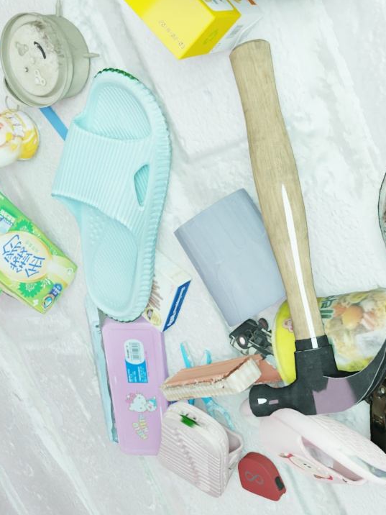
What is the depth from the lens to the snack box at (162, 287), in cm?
76.6
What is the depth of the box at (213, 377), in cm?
68.6
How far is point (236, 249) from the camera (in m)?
0.59
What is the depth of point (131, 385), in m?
0.82
